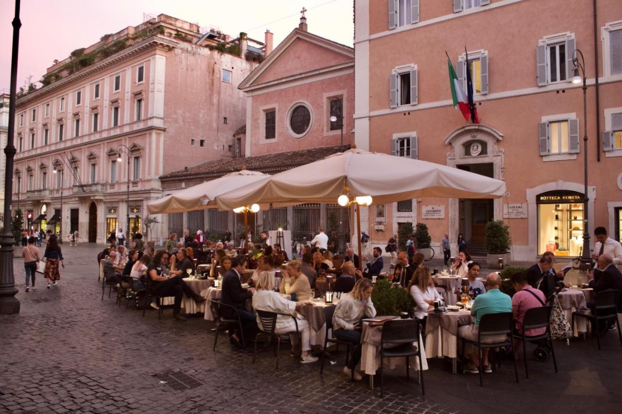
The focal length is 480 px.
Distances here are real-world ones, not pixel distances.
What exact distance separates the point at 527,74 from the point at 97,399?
61.1 feet

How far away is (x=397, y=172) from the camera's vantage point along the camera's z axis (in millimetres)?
7402

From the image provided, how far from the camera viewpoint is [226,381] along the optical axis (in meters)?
5.71

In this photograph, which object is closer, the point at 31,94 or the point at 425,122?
the point at 425,122

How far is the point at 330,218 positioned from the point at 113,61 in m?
25.2

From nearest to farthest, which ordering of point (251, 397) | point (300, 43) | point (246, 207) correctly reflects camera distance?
point (251, 397)
point (246, 207)
point (300, 43)

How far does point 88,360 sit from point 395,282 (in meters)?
5.27

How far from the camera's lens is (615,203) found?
16891 mm

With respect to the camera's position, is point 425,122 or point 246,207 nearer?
point 246,207

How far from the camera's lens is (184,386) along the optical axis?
5.55 m

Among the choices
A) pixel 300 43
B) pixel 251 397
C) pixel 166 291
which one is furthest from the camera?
pixel 300 43

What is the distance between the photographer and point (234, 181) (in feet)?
40.4

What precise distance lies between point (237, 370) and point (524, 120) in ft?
54.2

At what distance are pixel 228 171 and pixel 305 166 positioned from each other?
22.1 m

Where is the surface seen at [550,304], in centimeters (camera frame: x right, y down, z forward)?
(326, 133, 659)

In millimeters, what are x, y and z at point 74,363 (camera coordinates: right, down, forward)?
(-3138, 2077, 6430)

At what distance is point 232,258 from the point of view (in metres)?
8.42

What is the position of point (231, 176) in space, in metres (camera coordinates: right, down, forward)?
(-2.12, -0.82, 12.94)

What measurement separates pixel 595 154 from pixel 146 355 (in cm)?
1675

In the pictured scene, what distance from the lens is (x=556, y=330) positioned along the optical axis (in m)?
7.00

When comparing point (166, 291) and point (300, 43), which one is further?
point (300, 43)

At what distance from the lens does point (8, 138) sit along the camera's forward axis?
9.70 meters

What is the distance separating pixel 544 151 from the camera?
18.2 meters
